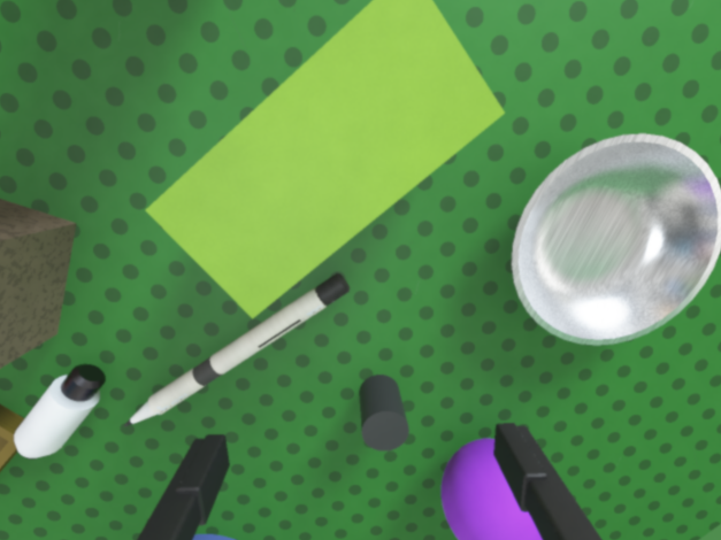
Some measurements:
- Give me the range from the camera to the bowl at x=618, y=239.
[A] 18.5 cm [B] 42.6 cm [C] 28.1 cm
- A
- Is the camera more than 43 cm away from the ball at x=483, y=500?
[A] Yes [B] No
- B
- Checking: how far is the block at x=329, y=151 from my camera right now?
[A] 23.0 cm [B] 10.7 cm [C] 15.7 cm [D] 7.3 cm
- B
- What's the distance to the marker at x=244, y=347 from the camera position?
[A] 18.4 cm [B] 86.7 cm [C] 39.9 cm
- A
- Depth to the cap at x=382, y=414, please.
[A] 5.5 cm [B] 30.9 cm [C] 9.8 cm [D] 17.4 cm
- D
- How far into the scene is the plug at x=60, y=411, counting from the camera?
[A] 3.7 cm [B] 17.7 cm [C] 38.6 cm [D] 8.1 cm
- B
